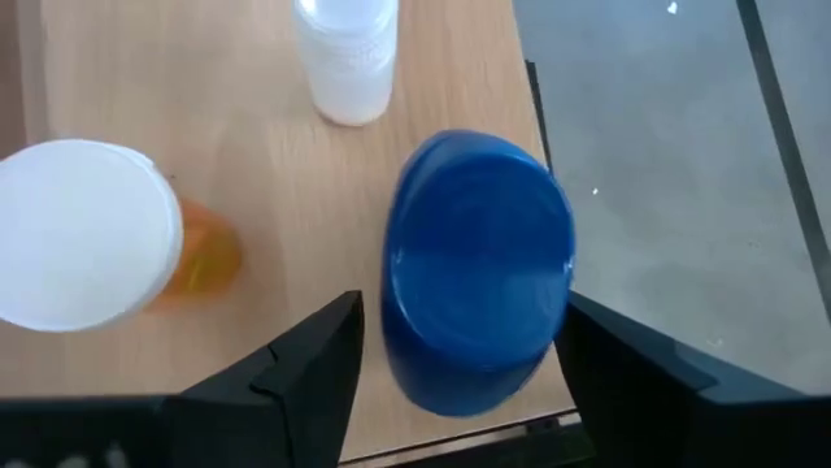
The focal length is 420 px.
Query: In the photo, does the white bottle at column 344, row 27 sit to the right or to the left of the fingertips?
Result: left
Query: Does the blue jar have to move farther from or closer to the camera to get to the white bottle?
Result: farther
